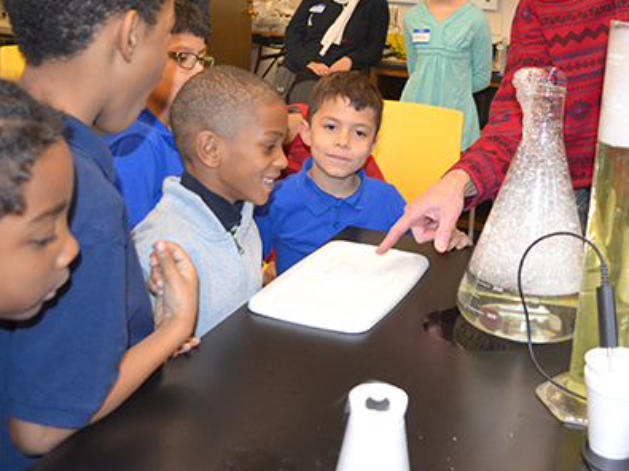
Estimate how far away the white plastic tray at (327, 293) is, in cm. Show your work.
Opposite edges: (247, 305), (428, 260)
Physical span ~ 22.4 cm
Span in the image = sqrt((428 - 247)**2 + (305 - 260)**2) = 187 px
Focal length ~ 750 px
Depth = focal length * physical span / span in the image = 750 * 22.4 / 187 = 89.8 cm
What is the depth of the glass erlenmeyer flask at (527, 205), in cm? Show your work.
Opposite edges: (555, 69), (510, 340)
Physical span ~ 31.0 cm
Span in the image = sqrt((555 - 510)**2 + (340 - 69)**2) = 275 px
Depth = focal length * physical span / span in the image = 750 * 31.0 / 275 = 84.5 cm
